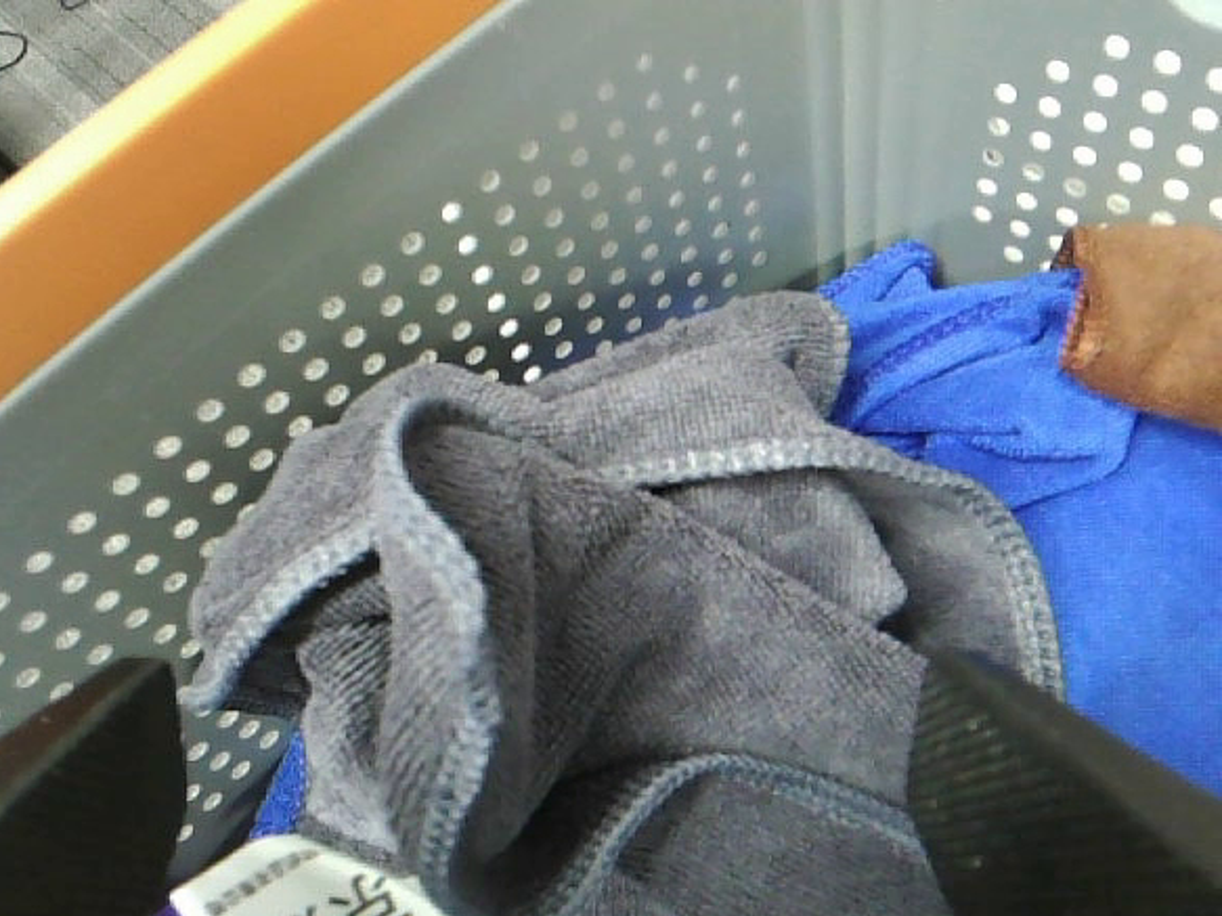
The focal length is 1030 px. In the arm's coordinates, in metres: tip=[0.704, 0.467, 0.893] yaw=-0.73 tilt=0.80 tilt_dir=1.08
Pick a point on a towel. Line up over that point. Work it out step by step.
Towel: at (636, 631)
Where the gripper would land: (604, 769)
Offset right in the picture ≈ 0.005 m
Offset up in the picture ≈ 0.020 m
Picture right, in the arm's axes = (cos(yaw), sin(yaw)) = (cos(-0.73), sin(-0.73)) = (0.745, -0.667)
Picture up, in the arm's axes = (-sin(yaw), cos(yaw)) = (0.667, 0.745)
Move = offset right · picture right + offset up · picture up = 0.005 · (0.745, -0.667) + 0.020 · (0.667, 0.745) = (0.017, 0.012) m
New position = tip + move = (0.704, 0.467) + (0.017, 0.012) = (0.721, 0.479) m
Length of the move = √(0.017² + 0.012²) = 0.021 m
Lined up already (within 0.02 m)? 0.021 ≥ 0.02, so no
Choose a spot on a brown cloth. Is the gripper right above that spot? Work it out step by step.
Brown cloth: at (1149, 315)
Where the gripper would land: (604, 769)
Offset right in the picture ≈ 0.108 m
Offset up in the picture ≈ 0.095 m
Picture right, in the arm's axes = (cos(yaw), sin(yaw)) = (cos(-0.73), sin(-0.73)) = (0.745, -0.667)
Picture up, in the arm's axes = (-sin(yaw), cos(yaw)) = (0.667, 0.745)
Move = offset right · picture right + offset up · picture up = 0.108 · (0.745, -0.667) + 0.095 · (0.667, 0.745) = (0.144, -0.001) m
New position = tip + move = (0.704, 0.467) + (0.144, -0.001) = (0.848, 0.466) m
Length of the move = √(0.144² + (-0.001)²) = 0.144 m
Lined up (within 0.02 m)? 0.144 ≥ 0.02, so no
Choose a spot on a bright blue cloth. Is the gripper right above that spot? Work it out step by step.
Bright blue cloth: at (1118, 546)
Where the gripper would land: (604, 769)
Offset right in the picture ≈ 0.096 m
Offset up in the picture ≈ 0.048 m
Picture right, in the arm's axes = (cos(yaw), sin(yaw)) = (cos(-0.73), sin(-0.73)) = (0.745, -0.667)
Picture up, in the arm's axes = (-sin(yaw), cos(yaw)) = (0.667, 0.745)
Move = offset right · picture right + offset up · picture up = 0.096 · (0.745, -0.667) + 0.048 · (0.667, 0.745) = (0.104, -0.028) m
New position = tip + move = (0.704, 0.467) + (0.104, -0.028) = (0.808, 0.439) m
Length of the move = √(0.104² + (-0.028)²) = 0.108 m
Lined up (within 0.02 m)? 0.108 ≥ 0.02, so no
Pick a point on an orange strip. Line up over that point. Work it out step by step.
Orange strip: at (156, 189)
Where the gripper would land: (604, 769)
Offset right in the picture ≈ -0.063 m
Offset up in the picture ≈ 0.084 m
Picture right, in the arm's axes = (cos(yaw), sin(yaw)) = (cos(-0.73), sin(-0.73)) = (0.745, -0.667)
Picture up, in the arm's axes = (-sin(yaw), cos(yaw)) = (0.667, 0.745)
Move = offset right · picture right + offset up · picture up = -0.063 · (0.745, -0.667) + 0.084 · (0.667, 0.745) = (0.009, 0.105) m
New position = tip + move = (0.704, 0.467) + (0.009, 0.105) = (0.713, 0.572) m
Length of the move = √(0.009² + 0.105²) = 0.105 m
Lined up already (within 0.02 m)? 0.105 ≥ 0.02, so no
